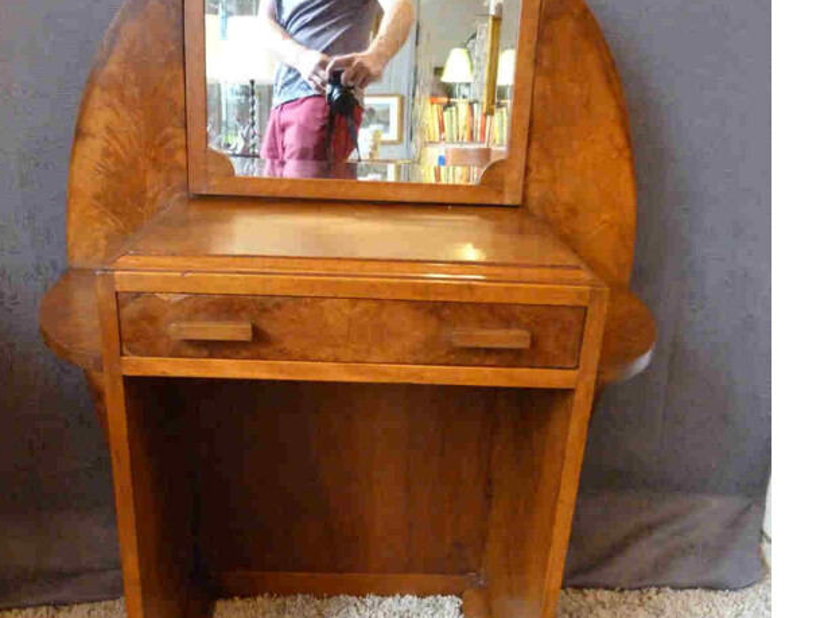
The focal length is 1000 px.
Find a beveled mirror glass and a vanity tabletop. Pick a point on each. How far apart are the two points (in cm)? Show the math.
Beveled mirror glass: pixel (358, 42), depth ≈ 151.9 cm
Vanity tabletop: pixel (352, 241), depth ≈ 132.9 cm
Offset across the image ≈ 32.6 cm
Depth offset = 151.9 - 132.9 = 19.0 cm
Total distance = √(offset across the image² + depth offset²) = √(32.6² + 19.0²) = 37.7 cm
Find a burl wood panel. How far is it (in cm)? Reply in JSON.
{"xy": [349, 329], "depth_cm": 125.7}
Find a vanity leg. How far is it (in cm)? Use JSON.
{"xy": [156, 555], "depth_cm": 151.3}
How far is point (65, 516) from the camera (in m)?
1.820
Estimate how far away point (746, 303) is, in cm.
176.8
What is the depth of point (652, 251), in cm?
172.8
